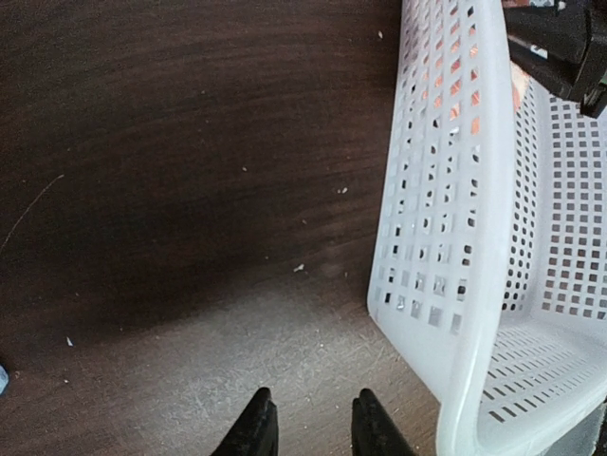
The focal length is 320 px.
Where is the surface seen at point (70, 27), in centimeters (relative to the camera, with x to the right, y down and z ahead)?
(-12.5, -10.9, 10.8)

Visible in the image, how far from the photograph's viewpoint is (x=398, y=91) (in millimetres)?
177

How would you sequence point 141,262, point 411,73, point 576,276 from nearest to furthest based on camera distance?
point 141,262, point 411,73, point 576,276

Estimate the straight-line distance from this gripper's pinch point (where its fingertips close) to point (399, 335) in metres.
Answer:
0.046

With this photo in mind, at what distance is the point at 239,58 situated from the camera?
146 millimetres

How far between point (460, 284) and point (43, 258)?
0.550 ft

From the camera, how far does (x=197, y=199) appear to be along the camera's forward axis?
141 mm

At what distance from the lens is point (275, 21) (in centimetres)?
15.2

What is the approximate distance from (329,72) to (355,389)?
187 millimetres

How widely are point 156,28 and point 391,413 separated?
0.888 ft

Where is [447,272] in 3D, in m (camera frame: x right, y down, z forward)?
(0.042, 0.011, 0.092)

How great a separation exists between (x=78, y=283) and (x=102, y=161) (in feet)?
0.187

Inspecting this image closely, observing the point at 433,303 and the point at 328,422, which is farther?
the point at 328,422

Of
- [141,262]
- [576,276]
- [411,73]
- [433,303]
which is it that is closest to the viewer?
[433,303]

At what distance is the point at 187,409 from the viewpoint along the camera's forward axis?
13.8 centimetres

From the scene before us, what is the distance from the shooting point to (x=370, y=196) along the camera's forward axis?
17.8cm

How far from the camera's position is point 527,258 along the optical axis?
0.242 metres

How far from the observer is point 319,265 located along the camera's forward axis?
6.53 inches

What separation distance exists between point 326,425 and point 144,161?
0.574 feet

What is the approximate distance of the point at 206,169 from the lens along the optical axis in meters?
0.142

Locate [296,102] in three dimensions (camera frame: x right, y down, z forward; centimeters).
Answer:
(-0.8, -7.2, 15.9)

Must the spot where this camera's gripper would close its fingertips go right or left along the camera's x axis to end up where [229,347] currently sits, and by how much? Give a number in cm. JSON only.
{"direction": "left", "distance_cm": 4.2}

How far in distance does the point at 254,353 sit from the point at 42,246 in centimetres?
11.7

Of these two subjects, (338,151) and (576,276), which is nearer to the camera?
(338,151)

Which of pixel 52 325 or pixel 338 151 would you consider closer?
pixel 52 325

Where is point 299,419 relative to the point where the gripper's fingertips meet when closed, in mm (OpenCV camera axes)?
(-8, 51, 70)

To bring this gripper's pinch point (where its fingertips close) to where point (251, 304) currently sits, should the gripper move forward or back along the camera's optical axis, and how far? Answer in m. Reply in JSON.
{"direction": "forward", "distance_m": 0.059}
